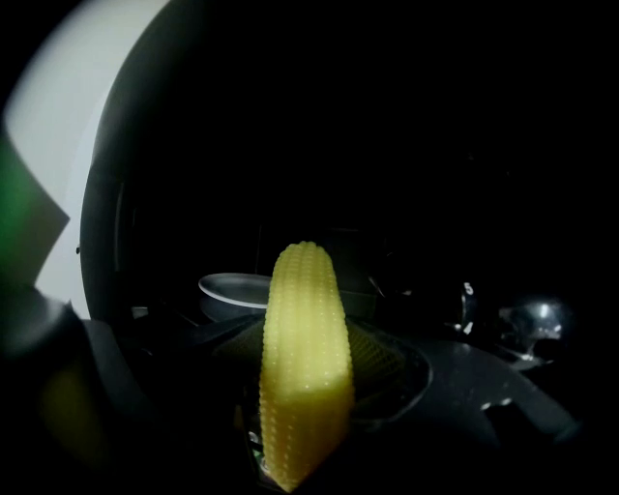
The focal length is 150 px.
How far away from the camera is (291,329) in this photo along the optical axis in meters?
0.074

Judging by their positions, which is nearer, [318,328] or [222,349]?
[222,349]

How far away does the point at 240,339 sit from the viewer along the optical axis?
0.202ft

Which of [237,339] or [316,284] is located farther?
[316,284]

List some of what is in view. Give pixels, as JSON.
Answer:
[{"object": "pale bowl", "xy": [236, 287]}]

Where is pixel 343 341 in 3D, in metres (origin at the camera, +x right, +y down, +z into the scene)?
(0.019, 0.053, 0.070)

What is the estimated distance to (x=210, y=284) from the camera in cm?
19.7

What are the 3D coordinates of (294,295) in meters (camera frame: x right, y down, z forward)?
(-0.009, 0.031, 0.087)

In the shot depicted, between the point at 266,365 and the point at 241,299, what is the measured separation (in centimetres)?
14.4

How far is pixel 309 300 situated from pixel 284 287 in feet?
0.058

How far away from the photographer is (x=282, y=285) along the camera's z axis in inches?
3.67

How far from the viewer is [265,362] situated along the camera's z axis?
65 millimetres

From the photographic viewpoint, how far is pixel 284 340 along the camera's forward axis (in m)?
0.070

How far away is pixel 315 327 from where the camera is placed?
7.4 cm

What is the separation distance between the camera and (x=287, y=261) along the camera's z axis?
10.2 centimetres

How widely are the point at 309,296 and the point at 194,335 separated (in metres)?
0.064

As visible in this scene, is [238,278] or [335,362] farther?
[238,278]

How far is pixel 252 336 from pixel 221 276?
194 millimetres
